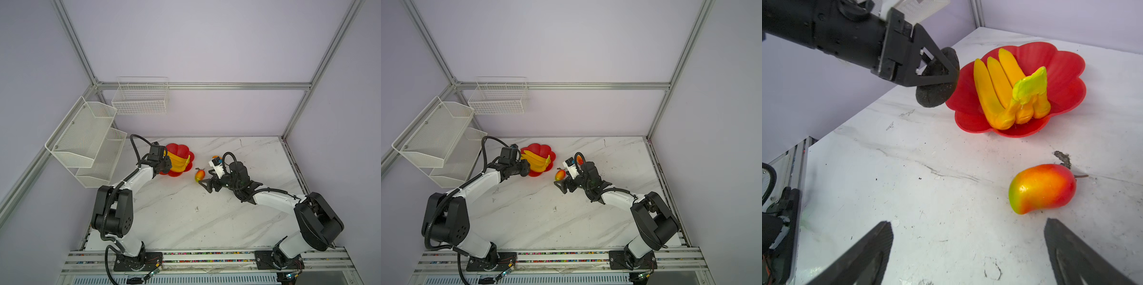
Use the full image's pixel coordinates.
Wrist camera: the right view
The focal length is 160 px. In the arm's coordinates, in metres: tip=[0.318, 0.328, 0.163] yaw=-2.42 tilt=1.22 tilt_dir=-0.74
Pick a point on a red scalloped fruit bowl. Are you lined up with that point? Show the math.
Red scalloped fruit bowl: at (1063, 70)
Spot straight below the gripper: (999, 260)
Gap right in the image ≈ 0.165 m
Gap up in the image ≈ 0.261 m
Image right, in the arm's axes = (cos(yaw), sin(yaw)) = (cos(-2.42), sin(-2.42)) = (-0.751, -0.661)
Image up, in the arm's axes = (-sin(yaw), cos(yaw)) = (0.661, -0.751)
Move = gap right · image right + gap up · image up = 0.165 · (-0.751, -0.661) + 0.261 · (0.661, -0.751) = (0.049, -0.305) m
Goal = tip + move = (0.318, 0.328) + (0.049, -0.305) = (0.367, 0.023) m
Distance to move = √(0.049² + (-0.305)²) = 0.309 m
Lined up (within 0.02 m)? 0.309 ≥ 0.02, so no
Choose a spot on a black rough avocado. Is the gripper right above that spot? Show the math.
Black rough avocado: at (933, 95)
Spot straight below the gripper: (999, 260)
Gap right in the image ≈ -0.054 m
Gap up in the image ≈ 0.174 m
Image right, in the arm's axes = (cos(yaw), sin(yaw)) = (cos(-2.42), sin(-2.42)) = (-0.751, -0.661)
Image up, in the arm's axes = (-sin(yaw), cos(yaw)) = (0.661, -0.751)
Move = gap right · image right + gap up · image up = -0.054 · (-0.751, -0.661) + 0.174 · (0.661, -0.751) = (0.156, -0.095) m
Goal = tip + move = (0.318, 0.328) + (0.156, -0.095) = (0.474, 0.233) m
Distance to move = √(0.156² + (-0.095)²) = 0.183 m
Lined up (within 0.02 m)? 0.183 ≥ 0.02, so no
